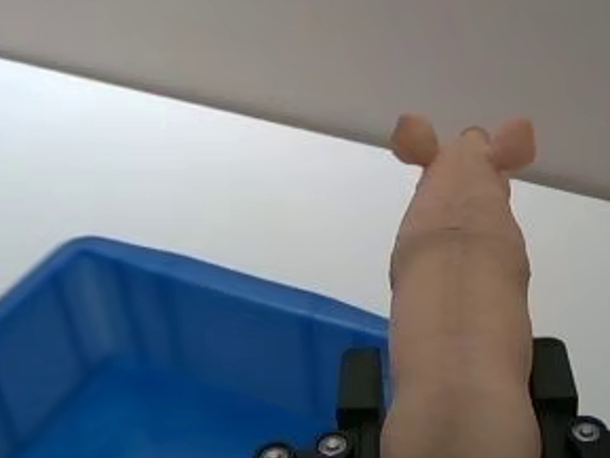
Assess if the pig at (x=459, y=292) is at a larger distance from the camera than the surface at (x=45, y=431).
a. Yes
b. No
b
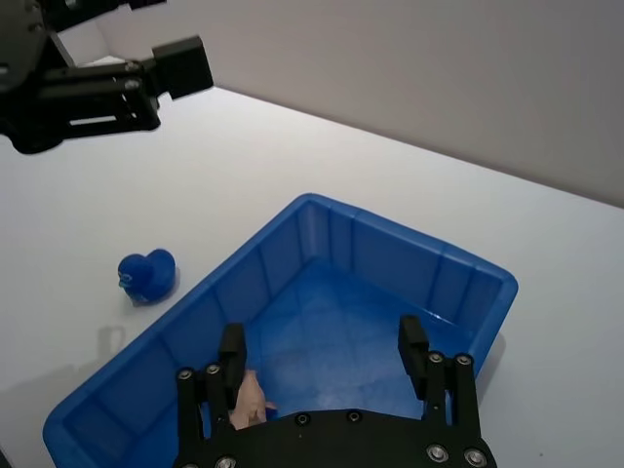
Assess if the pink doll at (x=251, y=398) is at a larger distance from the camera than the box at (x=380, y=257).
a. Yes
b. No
b
